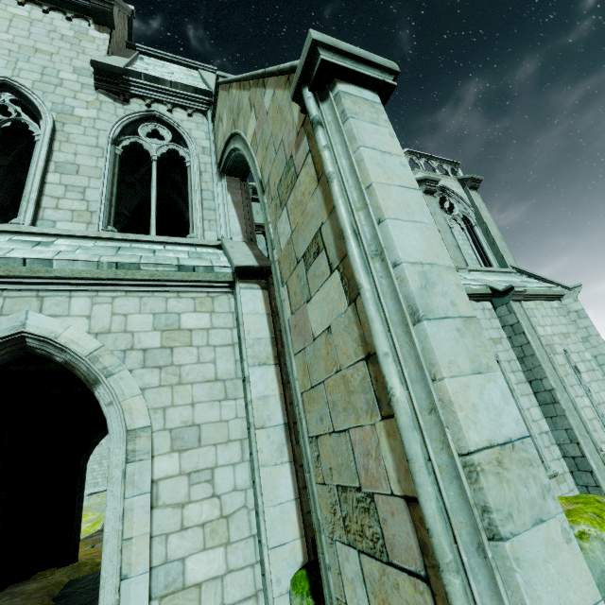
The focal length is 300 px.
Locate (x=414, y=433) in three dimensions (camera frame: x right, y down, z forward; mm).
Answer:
(601, 702, 1623)

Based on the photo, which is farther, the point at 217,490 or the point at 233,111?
the point at 233,111

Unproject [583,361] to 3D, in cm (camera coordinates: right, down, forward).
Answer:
(952, 200, 1024)

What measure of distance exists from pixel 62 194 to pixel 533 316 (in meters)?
13.9

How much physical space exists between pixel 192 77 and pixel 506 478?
1559cm

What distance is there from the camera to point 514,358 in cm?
901

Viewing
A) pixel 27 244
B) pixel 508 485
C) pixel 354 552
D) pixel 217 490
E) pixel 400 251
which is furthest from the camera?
pixel 27 244

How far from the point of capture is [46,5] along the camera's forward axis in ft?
29.0

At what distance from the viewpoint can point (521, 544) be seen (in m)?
1.38

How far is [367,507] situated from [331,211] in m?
2.24

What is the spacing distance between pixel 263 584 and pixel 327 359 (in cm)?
392

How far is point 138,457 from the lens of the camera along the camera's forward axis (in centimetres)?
436

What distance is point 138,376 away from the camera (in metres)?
4.88

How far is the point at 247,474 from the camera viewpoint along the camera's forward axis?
4.84m

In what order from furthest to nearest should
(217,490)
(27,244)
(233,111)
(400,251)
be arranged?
1. (233,111)
2. (27,244)
3. (217,490)
4. (400,251)

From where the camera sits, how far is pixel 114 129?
7.68 metres

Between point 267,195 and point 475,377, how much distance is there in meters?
3.46

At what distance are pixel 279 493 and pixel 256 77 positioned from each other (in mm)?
6249

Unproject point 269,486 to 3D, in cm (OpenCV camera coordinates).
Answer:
(-49, 278, 457)

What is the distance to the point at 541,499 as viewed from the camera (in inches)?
60.0

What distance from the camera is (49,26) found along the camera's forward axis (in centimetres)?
857

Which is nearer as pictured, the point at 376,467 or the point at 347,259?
the point at 376,467

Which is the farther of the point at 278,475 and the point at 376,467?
the point at 278,475
